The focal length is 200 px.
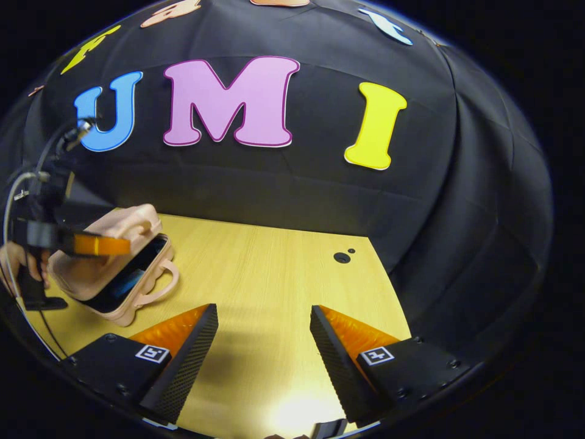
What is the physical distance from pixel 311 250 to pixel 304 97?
51.1cm

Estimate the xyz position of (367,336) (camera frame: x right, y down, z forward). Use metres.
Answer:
(0.048, 0.076, 0.089)

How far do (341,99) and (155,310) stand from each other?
0.74 metres

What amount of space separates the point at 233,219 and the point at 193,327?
0.61 m

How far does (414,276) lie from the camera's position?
69.3 centimetres

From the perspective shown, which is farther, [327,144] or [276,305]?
[327,144]

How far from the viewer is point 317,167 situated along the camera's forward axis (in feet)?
1.75

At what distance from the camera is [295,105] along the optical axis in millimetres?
414

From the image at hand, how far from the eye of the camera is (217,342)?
0.29m

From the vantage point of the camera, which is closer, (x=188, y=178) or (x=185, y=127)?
(x=185, y=127)

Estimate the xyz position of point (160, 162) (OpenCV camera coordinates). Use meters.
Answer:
(-0.405, -0.211, 0.484)

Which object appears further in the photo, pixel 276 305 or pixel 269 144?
pixel 269 144

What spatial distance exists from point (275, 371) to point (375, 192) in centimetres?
60.9

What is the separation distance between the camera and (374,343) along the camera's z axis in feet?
0.26

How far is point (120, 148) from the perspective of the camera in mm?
410

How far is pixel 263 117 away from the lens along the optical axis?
0.43 meters

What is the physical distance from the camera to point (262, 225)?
70.3 cm

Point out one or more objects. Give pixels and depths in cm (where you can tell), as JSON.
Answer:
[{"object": "cable", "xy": [9, 201]}, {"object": "yellow wooden table", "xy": [267, 274], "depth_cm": 49.6}, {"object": "blue skin care product", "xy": [130, 283], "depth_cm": 34.3}]
